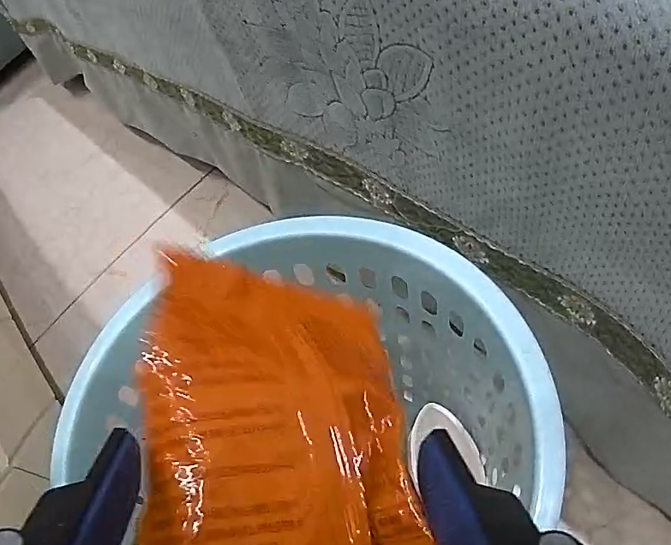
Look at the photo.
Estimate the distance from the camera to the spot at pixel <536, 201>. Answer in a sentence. It's about 25.5 cm away.
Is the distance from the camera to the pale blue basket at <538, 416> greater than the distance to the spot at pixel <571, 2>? yes
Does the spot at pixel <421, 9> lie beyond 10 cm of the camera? yes
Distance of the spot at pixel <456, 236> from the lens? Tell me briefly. 34.6 cm.
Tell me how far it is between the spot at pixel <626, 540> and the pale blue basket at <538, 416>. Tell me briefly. Looks like 28.7 cm.
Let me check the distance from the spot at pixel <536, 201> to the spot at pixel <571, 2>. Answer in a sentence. I'd say 11.5 cm.
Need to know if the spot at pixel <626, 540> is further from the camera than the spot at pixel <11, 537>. yes
